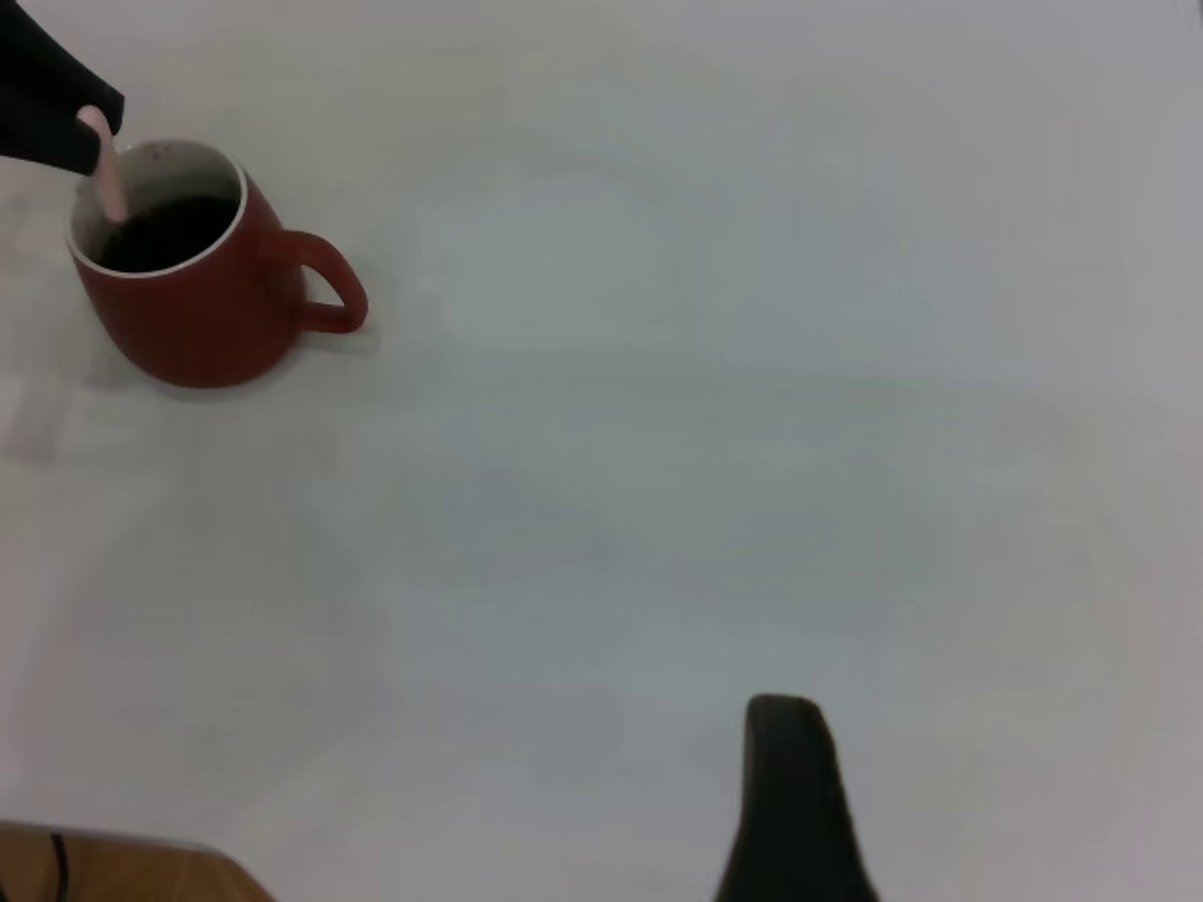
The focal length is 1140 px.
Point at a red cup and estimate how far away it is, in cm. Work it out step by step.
Position in the image: (211, 320)
Opposite edges: (96, 312), (280, 221)
Span in pixels = √((280 − 96)² + (312 − 221)²) = 205 px
True span ≈ 9.1 cm
Depth = focal length × true span ÷ span in pixels = 1140 × 9.1 ÷ 205 = 50.6 cm
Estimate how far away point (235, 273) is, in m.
0.517
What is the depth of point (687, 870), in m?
0.455
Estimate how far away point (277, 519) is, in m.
0.532
